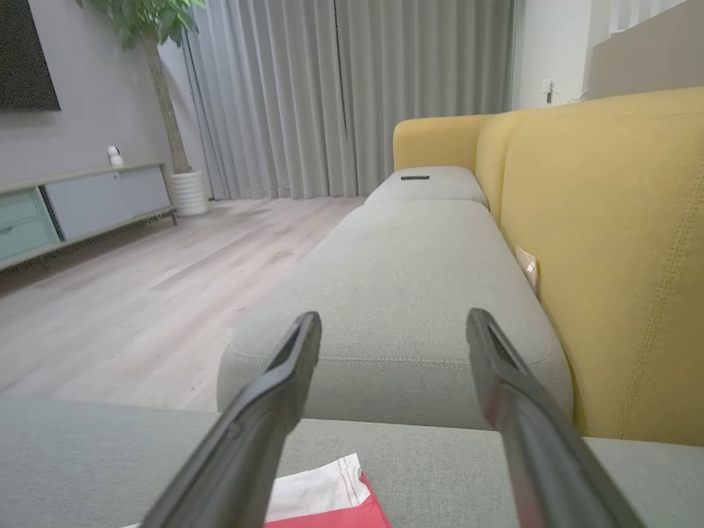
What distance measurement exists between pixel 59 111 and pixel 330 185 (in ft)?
6.827

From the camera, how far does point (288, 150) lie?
372.1 cm

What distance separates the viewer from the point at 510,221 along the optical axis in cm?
113.0

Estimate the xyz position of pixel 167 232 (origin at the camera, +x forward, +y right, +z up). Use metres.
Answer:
(2.900, -1.387, 0.234)

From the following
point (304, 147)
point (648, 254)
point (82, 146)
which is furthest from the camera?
point (304, 147)

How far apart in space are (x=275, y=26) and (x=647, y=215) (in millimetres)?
3764

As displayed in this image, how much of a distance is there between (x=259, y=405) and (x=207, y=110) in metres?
4.247

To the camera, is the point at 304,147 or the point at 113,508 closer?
the point at 113,508

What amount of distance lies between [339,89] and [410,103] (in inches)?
25.93

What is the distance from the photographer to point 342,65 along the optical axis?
3359 mm

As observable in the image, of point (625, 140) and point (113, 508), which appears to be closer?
point (113, 508)

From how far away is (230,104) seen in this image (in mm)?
3719

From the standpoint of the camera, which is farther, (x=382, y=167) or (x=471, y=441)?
(x=382, y=167)

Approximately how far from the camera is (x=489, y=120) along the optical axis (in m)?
2.201

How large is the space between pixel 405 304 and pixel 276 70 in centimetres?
349.6

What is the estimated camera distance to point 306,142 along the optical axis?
3651 mm

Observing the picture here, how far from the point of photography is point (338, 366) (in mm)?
531

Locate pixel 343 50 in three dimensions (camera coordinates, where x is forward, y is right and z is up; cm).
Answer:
(331.9, -6.6, 186.6)

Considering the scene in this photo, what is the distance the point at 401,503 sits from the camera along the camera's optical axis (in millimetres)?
263

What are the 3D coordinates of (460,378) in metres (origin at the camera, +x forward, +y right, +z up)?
(0.487, 0.152, -0.161)

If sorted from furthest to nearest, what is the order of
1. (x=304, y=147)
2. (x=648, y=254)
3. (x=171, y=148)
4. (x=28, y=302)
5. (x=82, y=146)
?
(x=304, y=147) > (x=171, y=148) > (x=82, y=146) > (x=28, y=302) > (x=648, y=254)

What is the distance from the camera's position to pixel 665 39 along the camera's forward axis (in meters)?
0.828

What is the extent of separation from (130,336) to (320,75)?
2888mm
